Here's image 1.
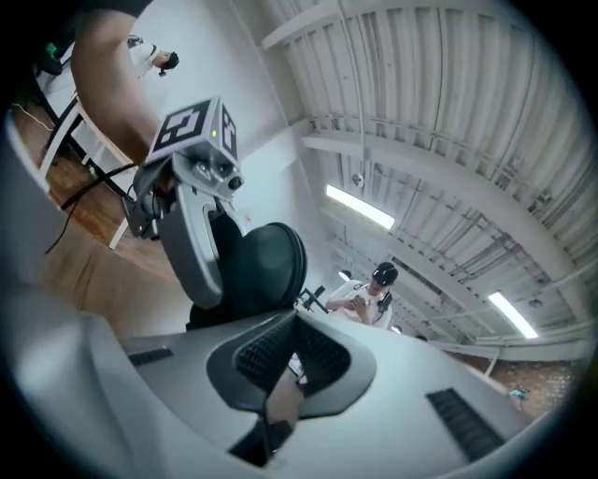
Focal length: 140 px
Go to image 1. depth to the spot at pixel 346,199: 6.8 ft
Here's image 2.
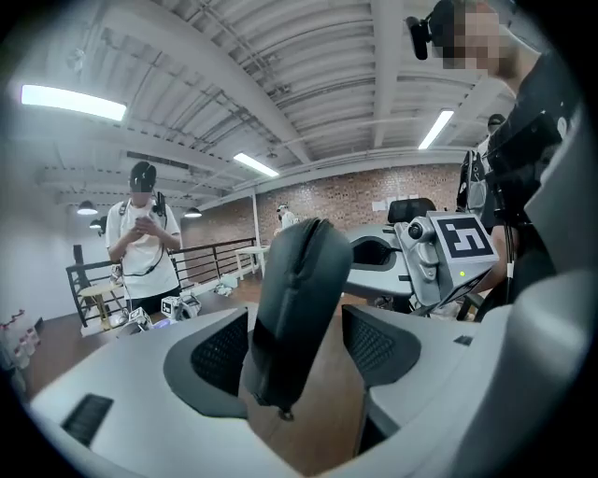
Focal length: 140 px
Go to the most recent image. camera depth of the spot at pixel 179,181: 11.6 ft
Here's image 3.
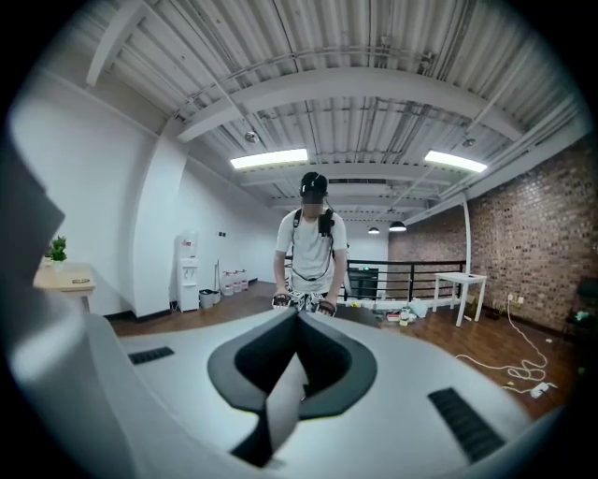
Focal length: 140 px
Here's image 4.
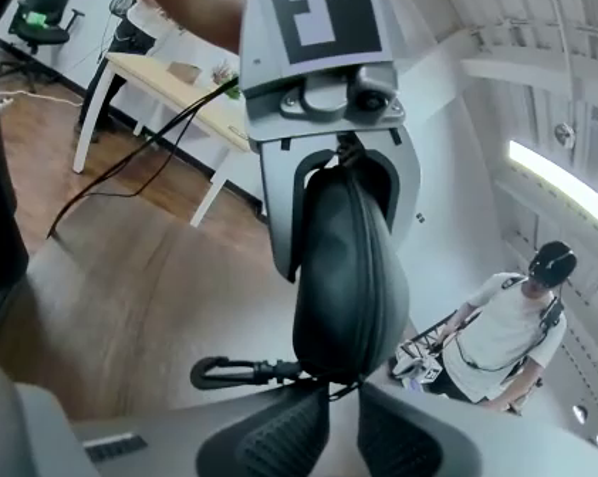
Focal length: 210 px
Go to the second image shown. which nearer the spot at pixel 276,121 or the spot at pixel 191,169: The spot at pixel 276,121
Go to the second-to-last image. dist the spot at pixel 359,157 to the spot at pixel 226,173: 9.5 ft
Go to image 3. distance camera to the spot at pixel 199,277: 7.9 ft
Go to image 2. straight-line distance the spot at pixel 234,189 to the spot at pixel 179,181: 5.9 ft
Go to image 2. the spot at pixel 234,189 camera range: 14.7 ft
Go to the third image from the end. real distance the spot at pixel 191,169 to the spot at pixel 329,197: 11.8 ft
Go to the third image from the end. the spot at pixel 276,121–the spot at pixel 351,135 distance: 5.8 ft
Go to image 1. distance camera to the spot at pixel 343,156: 7.4 ft
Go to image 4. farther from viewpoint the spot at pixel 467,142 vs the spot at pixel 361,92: The spot at pixel 467,142
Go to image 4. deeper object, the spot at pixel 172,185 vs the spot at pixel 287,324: The spot at pixel 172,185
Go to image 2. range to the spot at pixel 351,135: 8.4 ft
